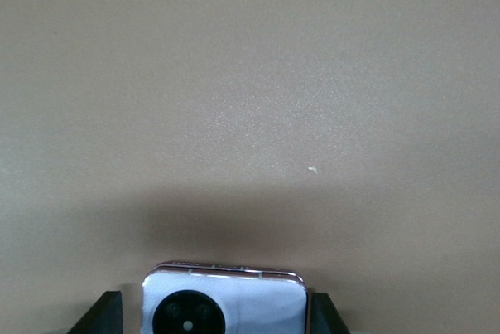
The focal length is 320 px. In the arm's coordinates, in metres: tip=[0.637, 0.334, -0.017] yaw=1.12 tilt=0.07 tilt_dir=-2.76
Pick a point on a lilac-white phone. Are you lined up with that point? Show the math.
Lilac-white phone: at (215, 319)
Going straight down, the gripper lands at: (217, 299)
Error right in the picture ≈ 0.002 m
Error up in the picture ≈ 0.002 m
Picture right, in the arm's axes = (cos(yaw), sin(yaw)) = (cos(1.12), sin(1.12)) = (0.436, 0.900)
Picture up, in the arm's axes = (-sin(yaw), cos(yaw)) = (-0.900, 0.436)
Move = error right * picture right + error up * picture up = 0.002 * (0.436, 0.900) + 0.002 * (-0.900, 0.436) = (-0.001, 0.003) m
Target = tip + move = (0.637, 0.334) + (-0.001, 0.003) = (0.636, 0.337) m
Distance to move = sqrt((-0.001)^2 + 0.003^2) = 0.003 m
Lined up (within 0.02 m)? 0.003 < 0.02, so yes
